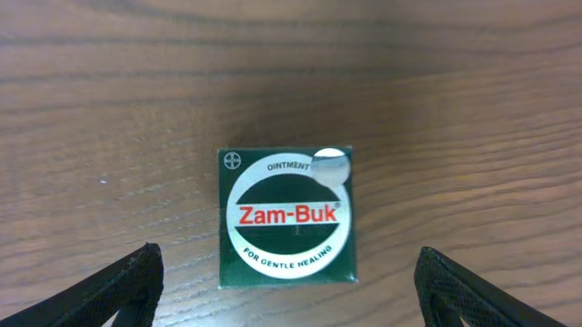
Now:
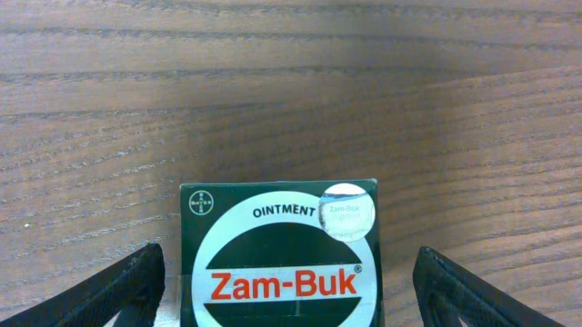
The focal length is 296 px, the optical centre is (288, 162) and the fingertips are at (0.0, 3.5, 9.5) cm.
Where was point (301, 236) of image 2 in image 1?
[299, 183]
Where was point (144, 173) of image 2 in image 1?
[186, 145]
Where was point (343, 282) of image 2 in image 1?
[327, 213]
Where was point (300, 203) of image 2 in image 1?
[299, 160]
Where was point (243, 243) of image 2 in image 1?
[260, 187]
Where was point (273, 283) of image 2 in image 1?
[280, 213]
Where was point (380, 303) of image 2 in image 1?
[353, 228]
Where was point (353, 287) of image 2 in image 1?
[334, 216]
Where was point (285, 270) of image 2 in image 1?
[288, 205]
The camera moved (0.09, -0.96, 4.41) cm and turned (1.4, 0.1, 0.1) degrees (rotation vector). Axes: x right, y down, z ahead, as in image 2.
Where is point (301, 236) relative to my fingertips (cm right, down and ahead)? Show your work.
Match in image 1: (299, 183)
Lens distortion: small
Corrected for the turn = (299, 183) rotated by (-1.4, -0.1, -0.1) degrees = (299, 190)
Shift in y = 190 - 236 = -46 px
Pixels from centre = 190 - 162 = 28 px
Depth = (focal length × move down - pixels from centre × move ahead) / shift = (296 × (-0.96) - 28 × 4.41) / (-46) = (-284.16 - 123.48) / (-46) = -407.64 / (-46) = 8.9 cm
Right of the camera = (x - centre x) × depth / focal length = (301 - 288) × 8.9 / 296 = 0.4 cm
Down from the camera = (y - centre y) × depth / focal length = (236 - 162) × 8.9 / 296 = 2.2 cm
From the fingertips = (right, down, depth) - fingertips = (0.4, 2.2, 8.9) - (0.0, 3.5, 9.5) = (0.4, -1.3, -0.6) cm
If I closed now, would that point be between the fingertips? maybe
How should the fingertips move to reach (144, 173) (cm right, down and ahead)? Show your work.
Match in image 1: (186, 145)
Lens distortion: small
Corrected for the turn = (186, 145) rotated by (-1.4, -0.1, -0.1) degrees = (186, 152)
Shift in x = 186 - 144 = 42 px
Pixels from centre = 186 - 288 = -102 px
Depth = (focal length × move right - pixels from centre × move ahead) / shift = (296 × 0.09 - (-102) × 4.41) / 42 = (26.64 - (-449.82)) / 42 = 476.46 / 42 = 11.3 cm
Right of the camera = (x - centre x) × depth / focal length = (144 - 288) × 11.3 / 296 = -5.5 cm
Down from the camera = (y - centre y) × depth / focal length = (173 - 162) × 11.3 / 296 = 0.4 cm
From the fingertips = (right, down, depth) - fingertips = (-5.5, 0.4, 11.3) - (0.0, 3.5, 9.5) = (-5.5, -3.1, 1.8) cm
If I closed now, would that point be between the fingertips? no
